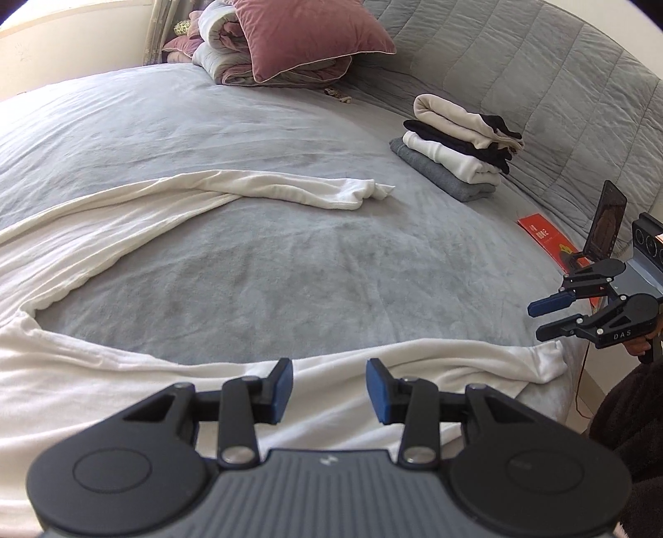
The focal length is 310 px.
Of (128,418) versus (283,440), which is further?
(283,440)

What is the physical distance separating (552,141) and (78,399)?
958mm

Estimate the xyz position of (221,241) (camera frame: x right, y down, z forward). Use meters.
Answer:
(-0.094, -0.044, 0.258)

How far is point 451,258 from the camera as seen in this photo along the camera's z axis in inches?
13.65

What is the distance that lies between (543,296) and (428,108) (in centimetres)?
41.2

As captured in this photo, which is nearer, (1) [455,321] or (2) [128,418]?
(2) [128,418]

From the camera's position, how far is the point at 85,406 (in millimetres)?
127

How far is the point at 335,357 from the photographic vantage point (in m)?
0.206

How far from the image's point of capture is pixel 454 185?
50.5cm

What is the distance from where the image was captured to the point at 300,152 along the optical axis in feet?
1.497

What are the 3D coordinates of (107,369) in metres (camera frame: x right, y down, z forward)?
(-0.134, 0.047, 0.148)

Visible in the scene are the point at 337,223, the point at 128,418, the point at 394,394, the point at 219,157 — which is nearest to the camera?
the point at 128,418

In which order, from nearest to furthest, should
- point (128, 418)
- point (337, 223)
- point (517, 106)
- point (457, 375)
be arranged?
1. point (128, 418)
2. point (457, 375)
3. point (337, 223)
4. point (517, 106)

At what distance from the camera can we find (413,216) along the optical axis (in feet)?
1.308

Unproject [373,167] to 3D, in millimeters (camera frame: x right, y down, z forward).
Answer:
(76, -213, 497)

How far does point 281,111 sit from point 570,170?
728mm

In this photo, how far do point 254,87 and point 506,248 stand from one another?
851 mm

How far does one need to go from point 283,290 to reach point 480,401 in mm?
181

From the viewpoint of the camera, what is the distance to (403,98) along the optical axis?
0.854 meters

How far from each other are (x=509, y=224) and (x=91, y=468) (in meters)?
0.623

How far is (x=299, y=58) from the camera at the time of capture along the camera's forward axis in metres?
0.664

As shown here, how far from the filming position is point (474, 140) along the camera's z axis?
0.453 meters

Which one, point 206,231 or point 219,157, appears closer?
point 206,231
